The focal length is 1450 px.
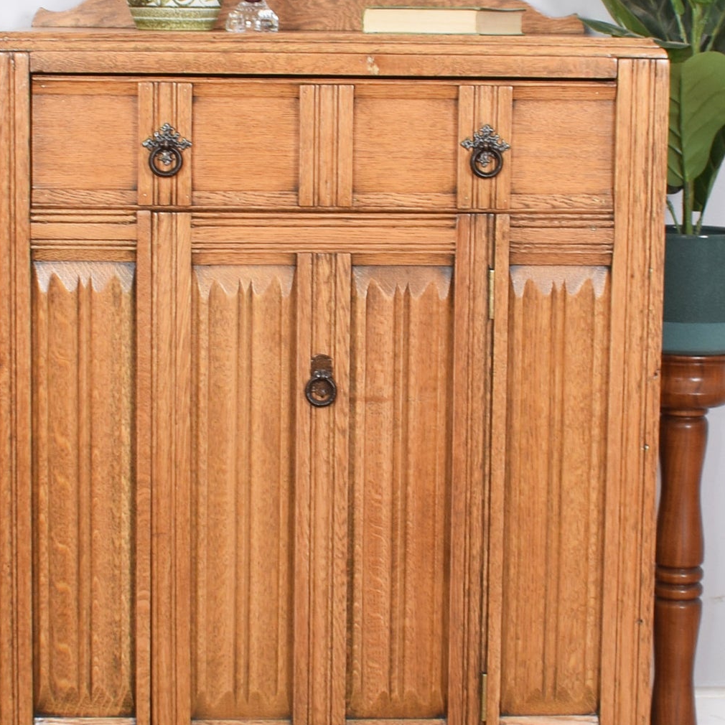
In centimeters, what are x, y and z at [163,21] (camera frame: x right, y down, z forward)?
(-29, -50, 212)

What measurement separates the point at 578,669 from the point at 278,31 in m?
1.05

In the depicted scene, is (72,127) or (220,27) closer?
(72,127)

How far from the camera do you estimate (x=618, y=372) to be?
199 centimetres

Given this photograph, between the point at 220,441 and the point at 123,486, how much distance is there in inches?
5.8

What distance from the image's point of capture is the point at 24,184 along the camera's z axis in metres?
1.91

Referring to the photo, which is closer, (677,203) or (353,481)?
(353,481)

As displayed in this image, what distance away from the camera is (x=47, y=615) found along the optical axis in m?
1.99

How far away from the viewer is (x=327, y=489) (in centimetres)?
199

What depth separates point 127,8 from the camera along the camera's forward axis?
7.62ft

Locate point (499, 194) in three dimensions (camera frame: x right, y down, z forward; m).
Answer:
(0.18, -0.22, 1.94)

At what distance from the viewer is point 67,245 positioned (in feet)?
6.33

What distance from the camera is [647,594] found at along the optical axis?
2028 millimetres

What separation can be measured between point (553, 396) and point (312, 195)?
43cm

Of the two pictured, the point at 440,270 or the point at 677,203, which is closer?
the point at 440,270

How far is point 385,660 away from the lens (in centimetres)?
203

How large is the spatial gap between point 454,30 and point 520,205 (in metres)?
0.26

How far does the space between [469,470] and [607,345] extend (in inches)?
10.0

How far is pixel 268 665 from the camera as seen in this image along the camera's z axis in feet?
6.62

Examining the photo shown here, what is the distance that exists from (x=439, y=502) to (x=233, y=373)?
1.11ft

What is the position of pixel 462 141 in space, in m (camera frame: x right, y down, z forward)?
(0.13, -0.29, 1.93)
